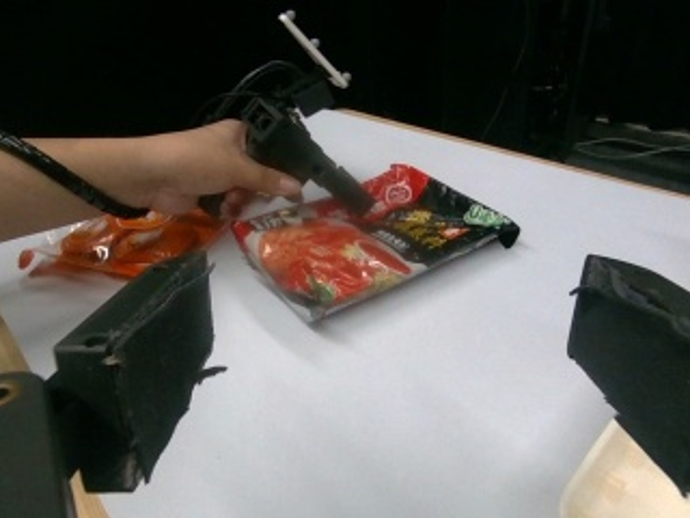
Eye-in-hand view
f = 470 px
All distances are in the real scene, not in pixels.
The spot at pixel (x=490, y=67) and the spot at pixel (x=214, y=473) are 156 cm apart.
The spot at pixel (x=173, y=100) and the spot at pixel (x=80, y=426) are 134 cm apart.
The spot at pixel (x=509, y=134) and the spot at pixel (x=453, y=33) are 41 cm apart.
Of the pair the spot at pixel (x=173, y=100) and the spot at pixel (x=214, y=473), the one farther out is the spot at pixel (x=173, y=100).
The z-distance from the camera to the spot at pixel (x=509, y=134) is 166 cm.
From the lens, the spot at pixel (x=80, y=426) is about 7 cm away.
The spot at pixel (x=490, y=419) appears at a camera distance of 27 cm.
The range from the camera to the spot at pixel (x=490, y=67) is 151 cm.
